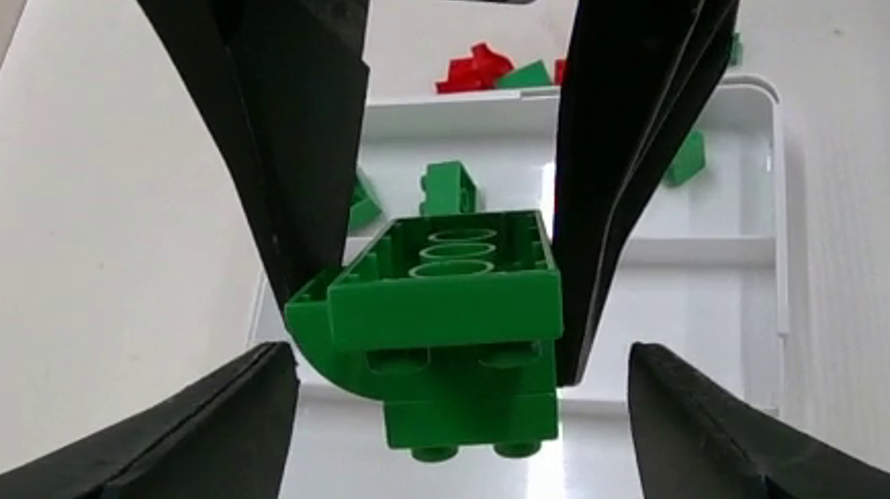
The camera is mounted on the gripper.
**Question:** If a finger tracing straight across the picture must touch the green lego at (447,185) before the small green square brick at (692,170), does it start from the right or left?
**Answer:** left

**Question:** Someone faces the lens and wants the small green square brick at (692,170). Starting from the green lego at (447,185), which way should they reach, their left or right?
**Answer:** left

